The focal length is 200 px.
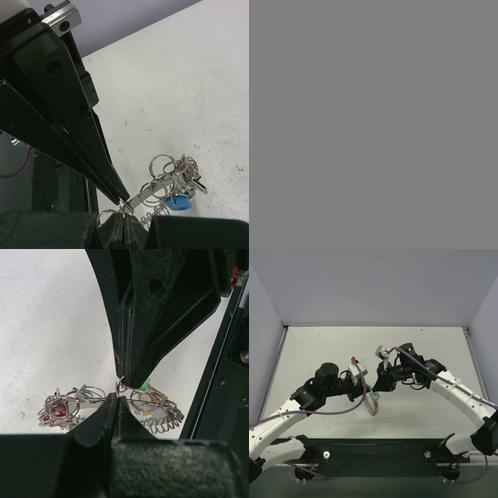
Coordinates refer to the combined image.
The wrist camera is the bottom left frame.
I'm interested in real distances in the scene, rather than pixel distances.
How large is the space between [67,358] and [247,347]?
1.245ft

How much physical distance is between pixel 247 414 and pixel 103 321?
1.131 feet

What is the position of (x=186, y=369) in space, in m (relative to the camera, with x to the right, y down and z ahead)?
(0.126, -0.008, 0.417)

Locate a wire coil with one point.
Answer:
(162, 424)

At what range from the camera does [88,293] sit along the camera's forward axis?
44.0 centimetres

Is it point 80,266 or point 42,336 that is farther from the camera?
point 80,266

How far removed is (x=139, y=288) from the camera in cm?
8.7

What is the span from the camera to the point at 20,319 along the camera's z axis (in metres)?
0.401

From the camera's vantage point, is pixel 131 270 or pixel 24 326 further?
pixel 24 326

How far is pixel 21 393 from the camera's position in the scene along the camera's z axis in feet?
1.175

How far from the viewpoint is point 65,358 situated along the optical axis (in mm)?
389

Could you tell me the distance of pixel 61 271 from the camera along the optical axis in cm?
44.8

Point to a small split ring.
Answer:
(122, 385)

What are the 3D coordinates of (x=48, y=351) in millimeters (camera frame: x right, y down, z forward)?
(-144, -42, 389)

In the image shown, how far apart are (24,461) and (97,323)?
1.336 feet

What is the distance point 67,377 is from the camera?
37.8 cm

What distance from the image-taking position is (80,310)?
42.4cm

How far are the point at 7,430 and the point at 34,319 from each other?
8.49 inches
